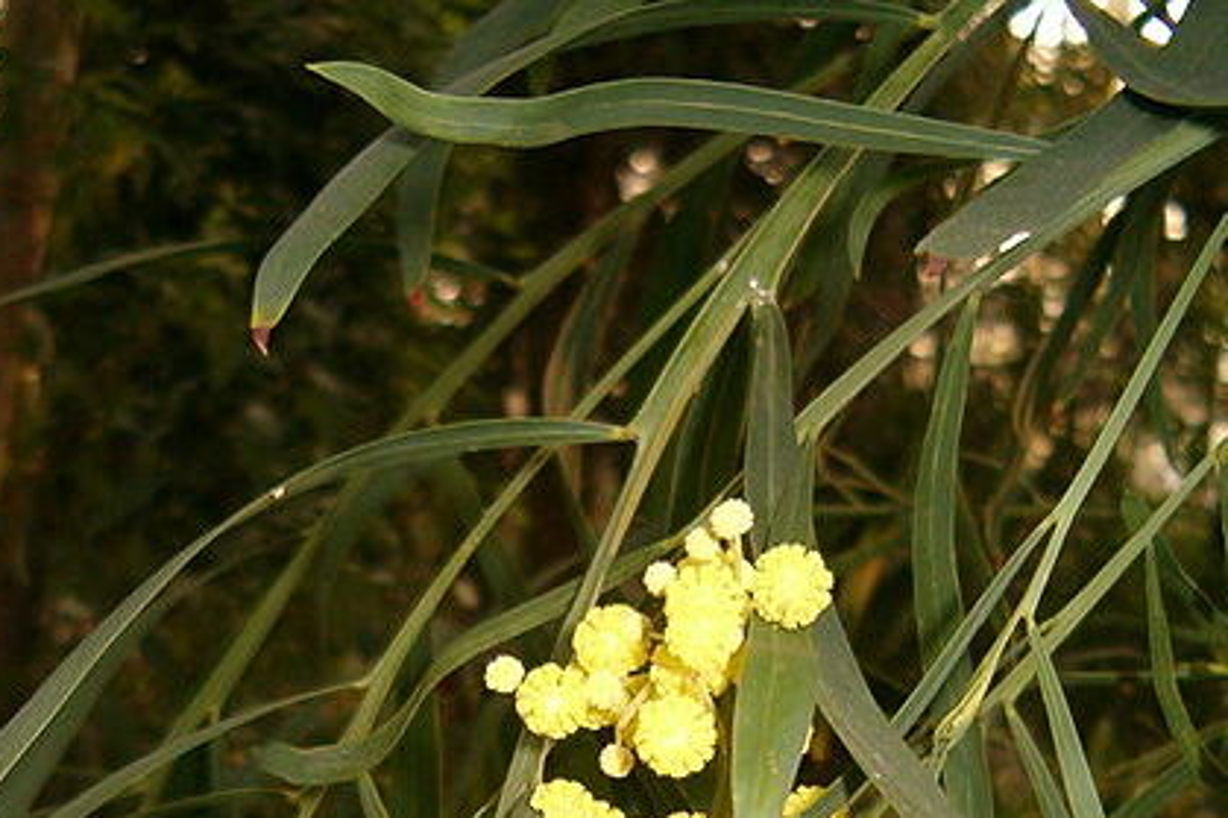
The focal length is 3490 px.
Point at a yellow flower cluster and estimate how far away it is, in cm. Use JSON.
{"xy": [663, 734], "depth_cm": 41.2}
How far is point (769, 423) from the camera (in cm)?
44.6
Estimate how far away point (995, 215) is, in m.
0.447
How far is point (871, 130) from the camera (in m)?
0.459
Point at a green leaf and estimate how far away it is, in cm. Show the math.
Location: (663, 109)
Edges: (312, 68), (1038, 145)
Size in the image = sqrt((1038 - 312)^2 + (145 - 68)^2) = 730 px
Actual size ≈ 9.4 cm
Distance = focal length * actual size / size in the image = 3490 * 9.4 / 730 = 44.9 cm
